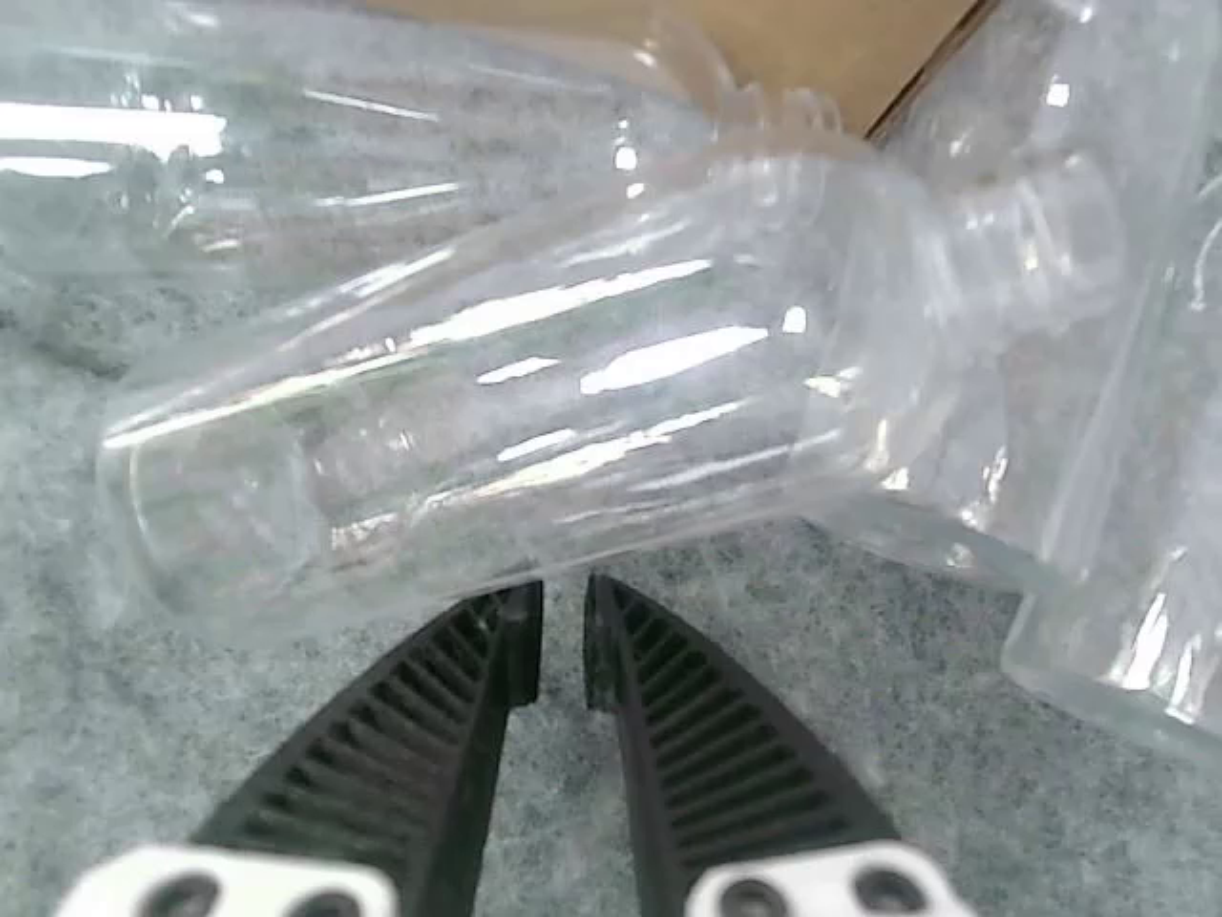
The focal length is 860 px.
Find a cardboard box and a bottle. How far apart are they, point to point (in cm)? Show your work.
Cardboard box: pixel (867, 52), depth ≈ 12.4 cm
Bottle: pixel (711, 344), depth ≈ 13.6 cm
Gap in the image plane ≈ 4.5 cm
Depth gap = 13.6 - 12.4 = 1.2 cm
Distance = √(gap in the image plane² + depth gap²) = √(4.5² + 1.2²) = 4.7 cm
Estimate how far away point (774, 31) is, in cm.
12.5
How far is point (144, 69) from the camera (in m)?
0.139
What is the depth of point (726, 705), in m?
0.105
